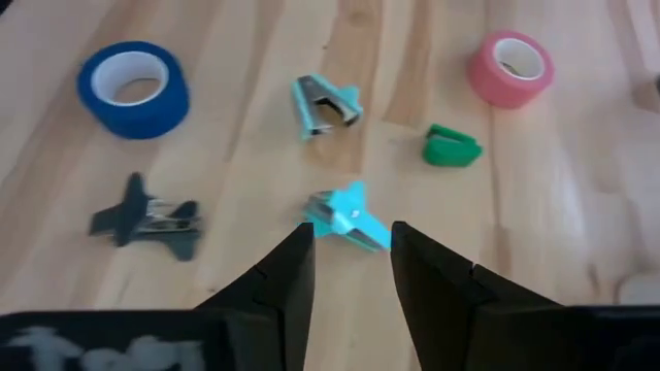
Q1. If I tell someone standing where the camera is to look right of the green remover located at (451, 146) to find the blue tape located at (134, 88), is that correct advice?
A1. no

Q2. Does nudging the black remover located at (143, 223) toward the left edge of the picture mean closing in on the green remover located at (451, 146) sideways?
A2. no

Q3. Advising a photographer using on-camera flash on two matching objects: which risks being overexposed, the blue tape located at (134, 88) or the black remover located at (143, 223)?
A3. the black remover

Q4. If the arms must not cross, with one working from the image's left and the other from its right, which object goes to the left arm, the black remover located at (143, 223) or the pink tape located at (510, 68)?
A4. the black remover

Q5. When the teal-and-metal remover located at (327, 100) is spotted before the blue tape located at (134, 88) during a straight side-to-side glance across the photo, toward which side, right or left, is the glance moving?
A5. left

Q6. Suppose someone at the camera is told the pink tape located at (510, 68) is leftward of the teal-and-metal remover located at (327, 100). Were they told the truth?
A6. no

